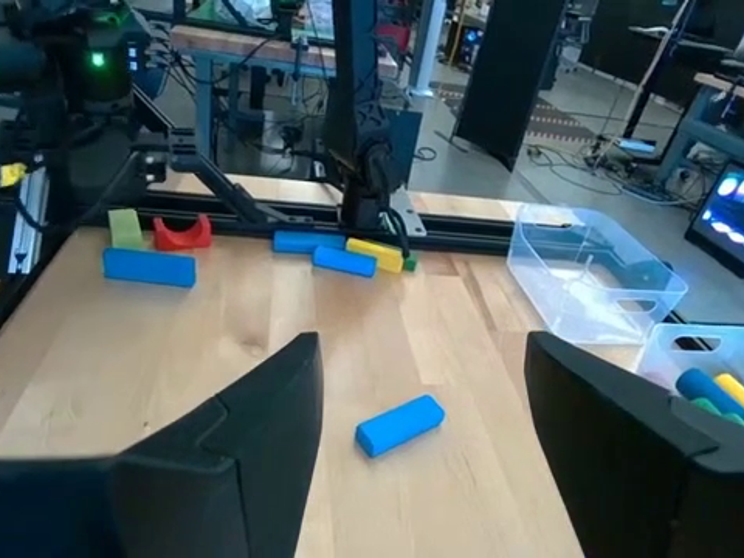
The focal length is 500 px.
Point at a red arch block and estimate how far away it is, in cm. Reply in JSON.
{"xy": [172, 241], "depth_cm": 58.2}
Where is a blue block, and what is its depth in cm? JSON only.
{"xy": [416, 417], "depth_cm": 41.9}
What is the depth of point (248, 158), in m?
2.69
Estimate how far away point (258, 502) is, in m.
0.07
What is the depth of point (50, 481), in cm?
3.4
